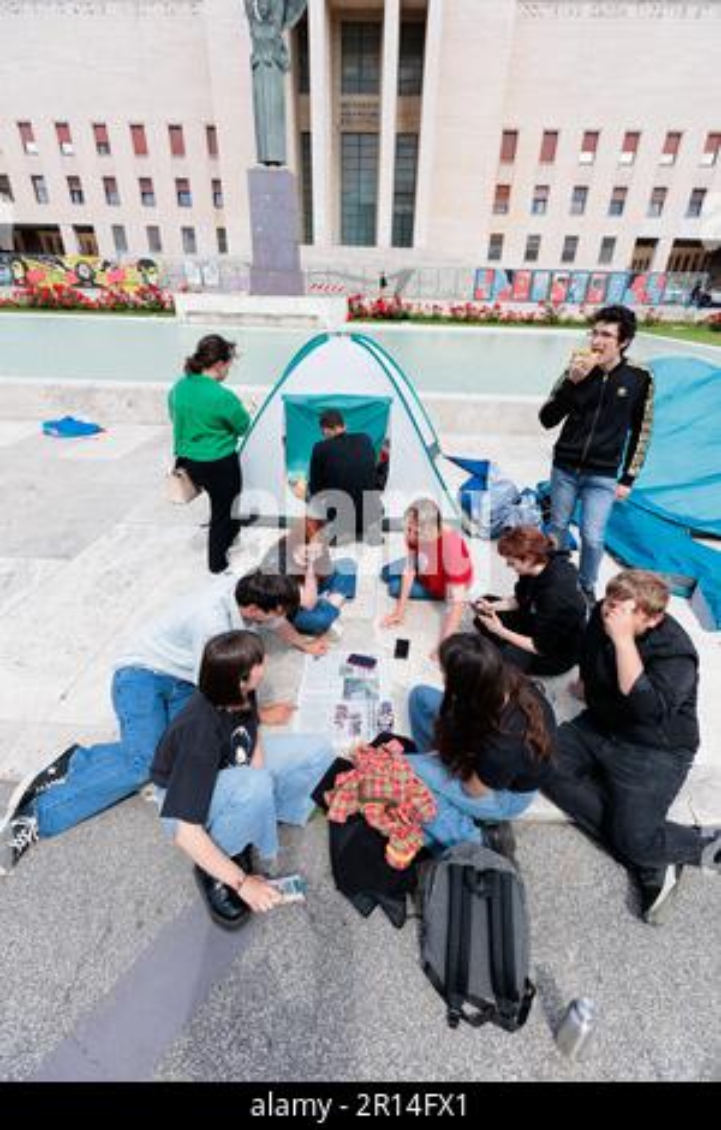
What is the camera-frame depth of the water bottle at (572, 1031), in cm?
162.8
